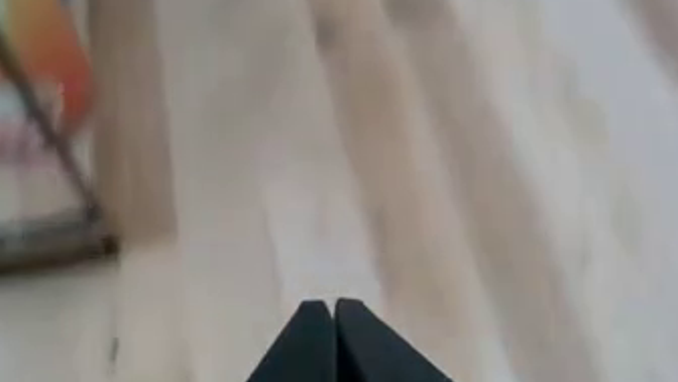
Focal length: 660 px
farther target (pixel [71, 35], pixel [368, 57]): pixel [368, 57]
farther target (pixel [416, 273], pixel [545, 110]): pixel [545, 110]
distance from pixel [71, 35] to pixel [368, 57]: 16.4 centimeters
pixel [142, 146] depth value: 33.1 centimeters
